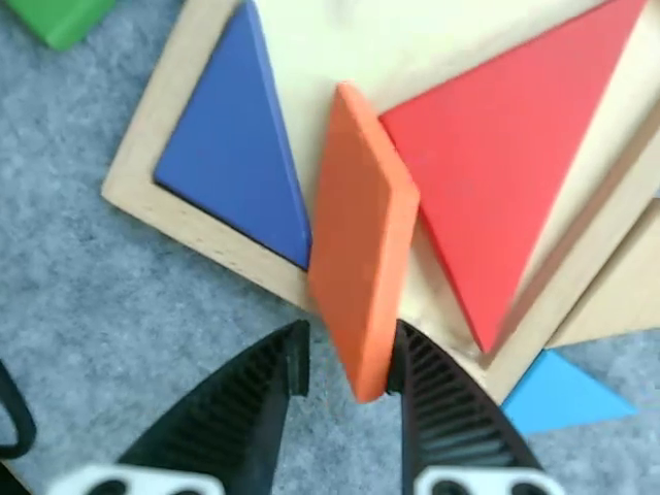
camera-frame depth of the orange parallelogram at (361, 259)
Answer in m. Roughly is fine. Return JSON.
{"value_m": 0.10}
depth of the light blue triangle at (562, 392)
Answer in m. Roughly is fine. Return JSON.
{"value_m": 0.13}
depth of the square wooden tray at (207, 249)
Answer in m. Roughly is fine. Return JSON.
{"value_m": 0.12}
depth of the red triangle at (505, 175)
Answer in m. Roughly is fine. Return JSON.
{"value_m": 0.11}
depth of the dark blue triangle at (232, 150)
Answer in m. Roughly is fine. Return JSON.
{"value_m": 0.11}
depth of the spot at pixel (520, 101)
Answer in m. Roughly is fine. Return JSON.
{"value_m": 0.11}
